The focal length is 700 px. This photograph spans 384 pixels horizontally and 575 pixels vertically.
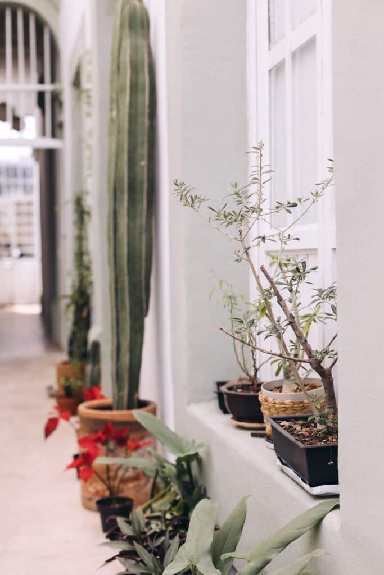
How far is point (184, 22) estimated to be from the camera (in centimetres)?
255

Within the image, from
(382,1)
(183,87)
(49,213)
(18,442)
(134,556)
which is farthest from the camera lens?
(49,213)

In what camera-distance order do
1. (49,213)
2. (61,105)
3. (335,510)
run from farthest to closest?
(49,213), (61,105), (335,510)

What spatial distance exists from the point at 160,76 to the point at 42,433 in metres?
2.57

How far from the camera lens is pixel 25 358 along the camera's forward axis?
8273 mm

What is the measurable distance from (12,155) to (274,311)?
45.3ft

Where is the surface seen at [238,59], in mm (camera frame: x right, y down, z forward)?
(174, -851, 2609)

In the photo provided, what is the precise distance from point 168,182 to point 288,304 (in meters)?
0.83

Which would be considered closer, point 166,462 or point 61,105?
point 166,462

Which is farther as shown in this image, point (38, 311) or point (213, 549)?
point (38, 311)

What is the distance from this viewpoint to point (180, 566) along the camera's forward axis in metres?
1.63

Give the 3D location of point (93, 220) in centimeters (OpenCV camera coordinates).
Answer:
(-71, -48, 500)

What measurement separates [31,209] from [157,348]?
41.2 ft

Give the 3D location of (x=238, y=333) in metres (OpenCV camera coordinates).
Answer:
(0.12, 0.12, 1.77)

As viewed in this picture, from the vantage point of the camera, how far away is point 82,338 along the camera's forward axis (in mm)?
5754

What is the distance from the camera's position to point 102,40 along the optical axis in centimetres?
457

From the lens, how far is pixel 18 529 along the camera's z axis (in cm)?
292

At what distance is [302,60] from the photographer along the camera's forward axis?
2213 mm

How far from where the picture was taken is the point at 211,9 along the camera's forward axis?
2572 mm

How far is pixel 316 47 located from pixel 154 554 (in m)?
1.60

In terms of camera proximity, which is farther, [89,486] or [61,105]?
[61,105]

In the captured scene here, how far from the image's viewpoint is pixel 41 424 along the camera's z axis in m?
4.91

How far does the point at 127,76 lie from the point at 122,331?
116 centimetres
